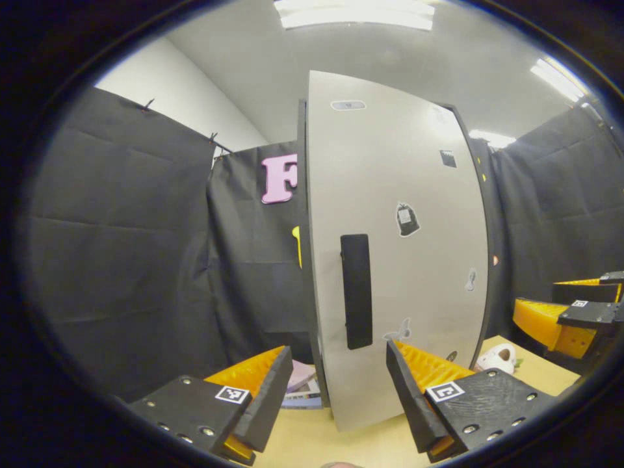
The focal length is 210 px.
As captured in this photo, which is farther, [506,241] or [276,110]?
[276,110]

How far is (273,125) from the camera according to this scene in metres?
1.433

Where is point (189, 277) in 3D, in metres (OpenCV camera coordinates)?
(-0.325, 0.127, 0.468)

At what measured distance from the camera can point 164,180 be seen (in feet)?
1.430

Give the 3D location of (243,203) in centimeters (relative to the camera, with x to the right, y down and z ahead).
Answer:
(-20.4, -10.3, 58.5)

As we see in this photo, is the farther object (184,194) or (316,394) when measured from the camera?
(184,194)

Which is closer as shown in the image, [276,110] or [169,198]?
[169,198]

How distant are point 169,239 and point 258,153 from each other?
413mm

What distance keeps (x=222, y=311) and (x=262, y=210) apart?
34.0 cm

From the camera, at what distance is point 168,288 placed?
1.336 feet

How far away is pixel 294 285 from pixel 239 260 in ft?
0.539

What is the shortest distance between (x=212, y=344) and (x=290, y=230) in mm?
429

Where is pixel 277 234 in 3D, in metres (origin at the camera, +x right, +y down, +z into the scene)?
(-0.093, 0.001, 0.550)

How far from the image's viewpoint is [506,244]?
0.478 metres

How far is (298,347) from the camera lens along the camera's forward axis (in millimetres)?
467

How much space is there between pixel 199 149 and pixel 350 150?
619 millimetres

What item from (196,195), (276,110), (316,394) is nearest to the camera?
(316,394)

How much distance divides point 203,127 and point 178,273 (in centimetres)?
88.0

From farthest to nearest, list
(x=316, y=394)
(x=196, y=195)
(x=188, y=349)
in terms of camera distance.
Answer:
(x=196, y=195) > (x=188, y=349) > (x=316, y=394)

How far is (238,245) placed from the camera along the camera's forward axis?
1.775ft

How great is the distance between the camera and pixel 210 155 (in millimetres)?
627

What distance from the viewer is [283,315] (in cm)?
48.6

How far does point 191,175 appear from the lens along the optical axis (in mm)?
535
